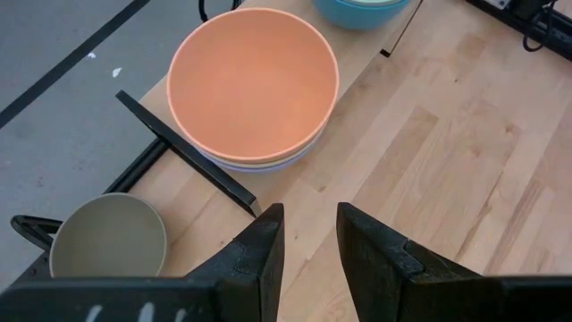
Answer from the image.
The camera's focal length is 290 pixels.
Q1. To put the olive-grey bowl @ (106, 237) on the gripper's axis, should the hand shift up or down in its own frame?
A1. down

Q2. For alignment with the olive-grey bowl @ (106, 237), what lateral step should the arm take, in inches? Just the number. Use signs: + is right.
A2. -11.1

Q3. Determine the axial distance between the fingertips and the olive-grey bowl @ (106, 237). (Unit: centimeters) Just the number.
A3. 26.6

